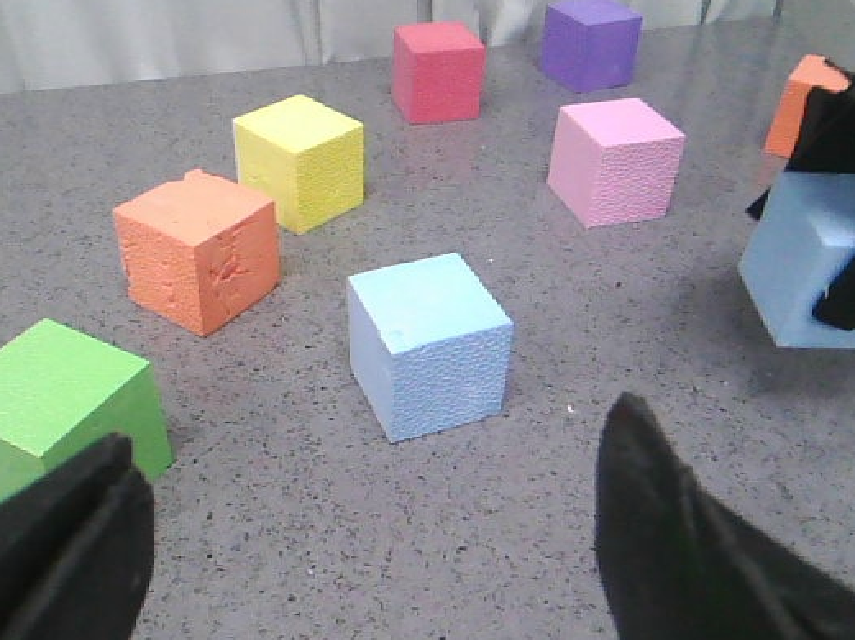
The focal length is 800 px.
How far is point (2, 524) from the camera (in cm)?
8.1
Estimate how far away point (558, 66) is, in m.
0.725
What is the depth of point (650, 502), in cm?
9.8
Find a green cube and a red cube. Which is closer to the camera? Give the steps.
Green cube: pixel (56, 388), depth ≈ 32.0 cm
Red cube: pixel (440, 59), depth ≈ 62.6 cm
Comparison: 32.0 < 62.6
Closer to the camera: green cube
